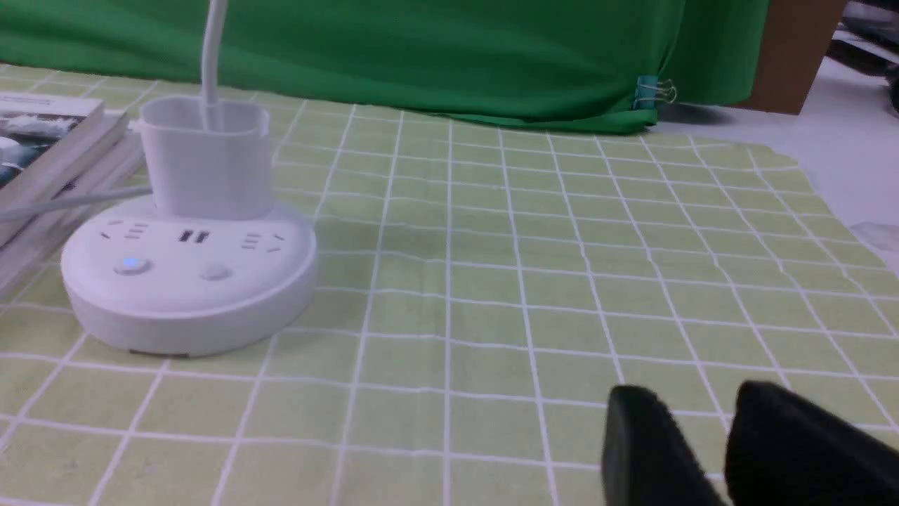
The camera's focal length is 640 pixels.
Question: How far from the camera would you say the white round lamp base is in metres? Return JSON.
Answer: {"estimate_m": 0.33}

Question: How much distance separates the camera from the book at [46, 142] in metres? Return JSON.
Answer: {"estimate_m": 0.42}

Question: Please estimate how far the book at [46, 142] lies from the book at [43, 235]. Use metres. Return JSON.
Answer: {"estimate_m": 0.07}

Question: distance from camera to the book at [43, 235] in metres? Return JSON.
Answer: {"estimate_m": 0.40}

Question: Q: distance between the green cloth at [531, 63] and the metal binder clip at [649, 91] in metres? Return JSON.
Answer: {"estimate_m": 0.12}

